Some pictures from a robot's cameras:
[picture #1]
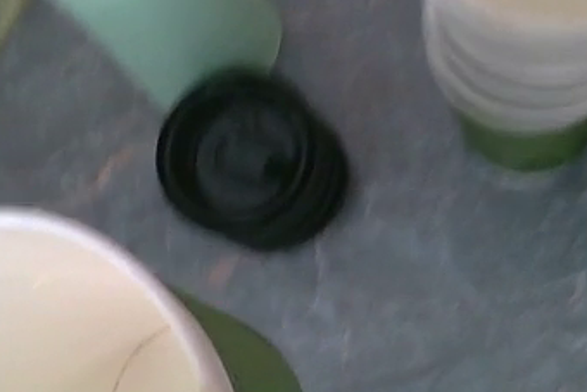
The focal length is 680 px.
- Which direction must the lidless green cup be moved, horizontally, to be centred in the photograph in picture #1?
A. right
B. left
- A. right
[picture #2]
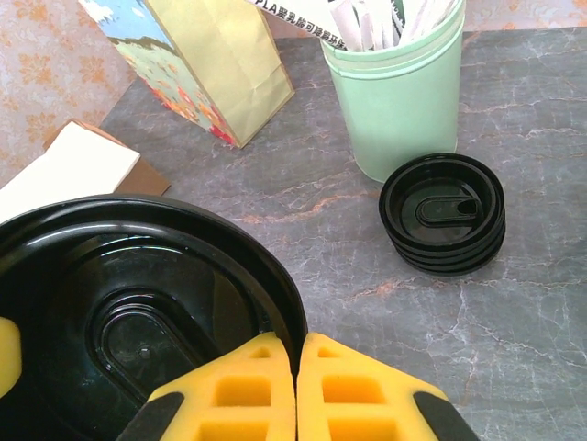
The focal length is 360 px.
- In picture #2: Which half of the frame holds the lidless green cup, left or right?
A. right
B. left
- A. right
